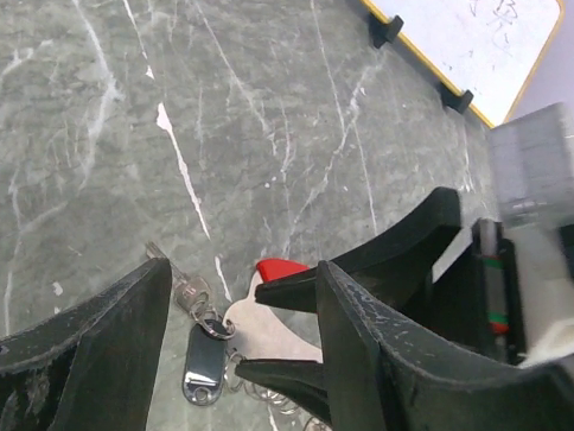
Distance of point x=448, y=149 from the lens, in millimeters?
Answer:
597
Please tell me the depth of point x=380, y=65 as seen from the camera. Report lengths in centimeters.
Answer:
55.3
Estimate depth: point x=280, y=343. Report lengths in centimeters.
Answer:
31.2
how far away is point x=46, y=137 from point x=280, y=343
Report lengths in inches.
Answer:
7.6
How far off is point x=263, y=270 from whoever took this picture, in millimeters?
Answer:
310
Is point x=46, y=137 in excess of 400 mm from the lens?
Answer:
Nope.
